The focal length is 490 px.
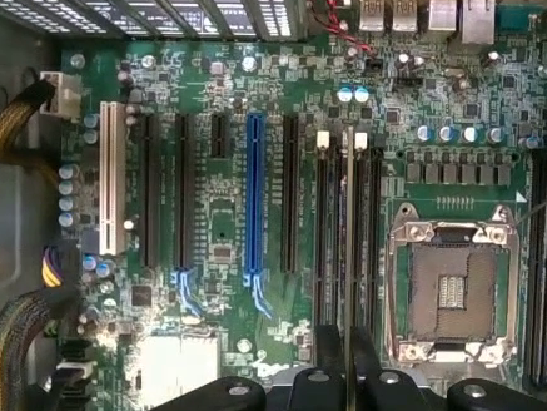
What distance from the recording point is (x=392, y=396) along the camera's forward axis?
98 mm

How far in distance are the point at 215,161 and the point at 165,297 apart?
87 mm

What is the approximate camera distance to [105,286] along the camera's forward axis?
300 mm

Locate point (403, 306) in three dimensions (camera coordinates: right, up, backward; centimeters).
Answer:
(7.7, -5.9, -28.6)

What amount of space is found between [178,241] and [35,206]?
82mm

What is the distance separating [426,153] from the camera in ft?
0.916

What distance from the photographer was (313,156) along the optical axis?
11.23 inches

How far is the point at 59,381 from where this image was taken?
285 mm

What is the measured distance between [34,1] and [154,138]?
90mm

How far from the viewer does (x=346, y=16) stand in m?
0.271

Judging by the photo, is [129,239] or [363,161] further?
[129,239]

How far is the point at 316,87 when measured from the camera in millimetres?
283

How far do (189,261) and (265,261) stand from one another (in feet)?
0.145

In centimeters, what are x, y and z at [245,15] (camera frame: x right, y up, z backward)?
(-1.3, 9.2, -23.7)

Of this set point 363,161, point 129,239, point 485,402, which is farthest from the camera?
point 129,239

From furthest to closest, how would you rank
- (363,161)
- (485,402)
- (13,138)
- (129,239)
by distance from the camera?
1. (129,239)
2. (363,161)
3. (13,138)
4. (485,402)

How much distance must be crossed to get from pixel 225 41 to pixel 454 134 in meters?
0.143

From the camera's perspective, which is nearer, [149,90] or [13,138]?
[13,138]

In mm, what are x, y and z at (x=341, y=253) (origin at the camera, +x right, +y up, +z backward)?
(39, -28, -286)

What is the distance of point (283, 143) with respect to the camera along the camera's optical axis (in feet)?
0.923

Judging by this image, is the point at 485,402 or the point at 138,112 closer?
the point at 485,402

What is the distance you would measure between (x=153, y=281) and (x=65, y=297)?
65mm

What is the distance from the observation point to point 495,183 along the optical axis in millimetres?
274
